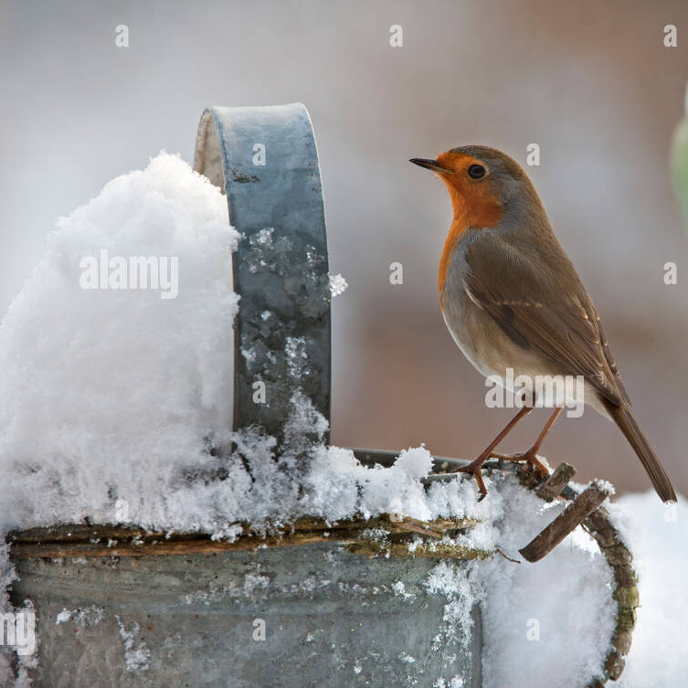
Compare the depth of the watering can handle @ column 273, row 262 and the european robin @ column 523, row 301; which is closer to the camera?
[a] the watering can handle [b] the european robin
a
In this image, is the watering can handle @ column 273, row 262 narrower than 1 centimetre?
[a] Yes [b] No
b
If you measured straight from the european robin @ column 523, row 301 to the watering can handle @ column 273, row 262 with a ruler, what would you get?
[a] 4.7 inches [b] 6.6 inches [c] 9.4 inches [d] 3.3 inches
a
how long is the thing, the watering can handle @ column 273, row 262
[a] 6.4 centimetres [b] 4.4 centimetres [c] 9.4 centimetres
c
